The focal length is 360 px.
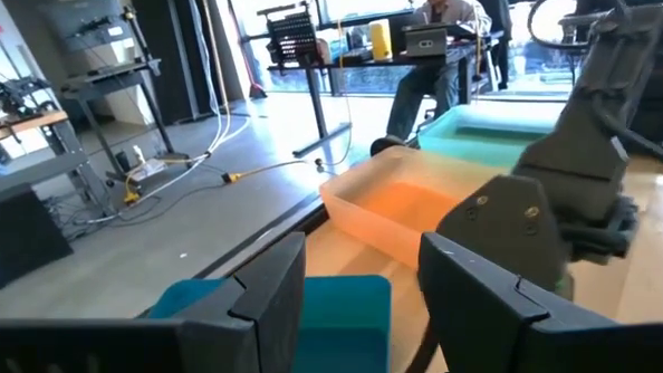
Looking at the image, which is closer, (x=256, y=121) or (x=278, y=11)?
(x=278, y=11)

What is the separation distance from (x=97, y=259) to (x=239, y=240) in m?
1.017

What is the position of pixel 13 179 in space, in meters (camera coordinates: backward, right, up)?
(-2.526, -2.270, 0.052)

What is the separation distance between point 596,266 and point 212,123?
15.789 ft

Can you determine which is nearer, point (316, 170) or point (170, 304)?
point (170, 304)

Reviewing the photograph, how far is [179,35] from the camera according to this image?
4.502 meters

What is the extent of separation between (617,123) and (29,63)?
167.39 inches

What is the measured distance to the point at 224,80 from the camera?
507.8cm

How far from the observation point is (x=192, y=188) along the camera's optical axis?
311.3 centimetres

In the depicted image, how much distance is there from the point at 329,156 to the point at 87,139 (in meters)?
2.367

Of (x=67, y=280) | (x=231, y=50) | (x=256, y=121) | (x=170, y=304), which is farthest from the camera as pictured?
(x=231, y=50)

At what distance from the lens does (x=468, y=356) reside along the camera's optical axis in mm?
74

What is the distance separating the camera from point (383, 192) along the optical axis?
25.52 inches

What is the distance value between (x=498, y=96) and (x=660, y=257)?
2.808m

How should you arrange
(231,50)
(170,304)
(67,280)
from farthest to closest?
1. (231,50)
2. (67,280)
3. (170,304)

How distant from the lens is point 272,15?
262.4 centimetres

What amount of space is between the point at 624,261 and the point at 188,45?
5.105m

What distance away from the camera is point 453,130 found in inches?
30.52

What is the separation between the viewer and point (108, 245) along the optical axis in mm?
2521

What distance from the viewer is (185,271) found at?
2040 mm

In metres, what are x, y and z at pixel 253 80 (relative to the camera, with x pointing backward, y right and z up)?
(-5.235, -1.122, 1.524)

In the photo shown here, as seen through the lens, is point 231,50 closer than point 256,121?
No

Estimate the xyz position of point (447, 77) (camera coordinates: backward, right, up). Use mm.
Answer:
(-2308, 732, 689)
